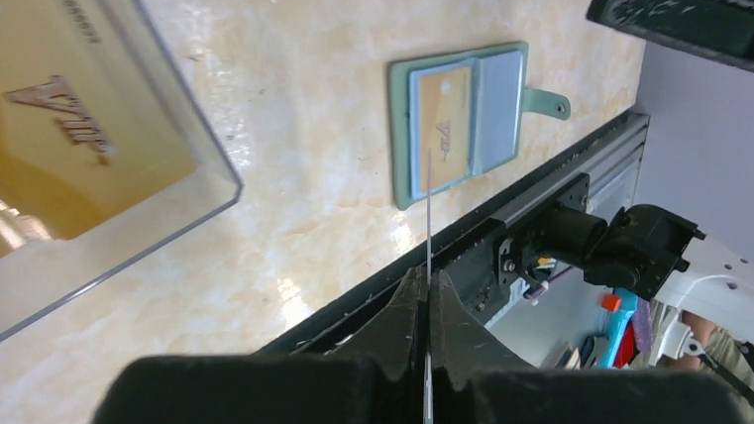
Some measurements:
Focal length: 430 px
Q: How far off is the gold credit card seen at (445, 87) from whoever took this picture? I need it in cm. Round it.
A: 30
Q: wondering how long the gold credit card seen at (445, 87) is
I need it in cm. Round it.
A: 9
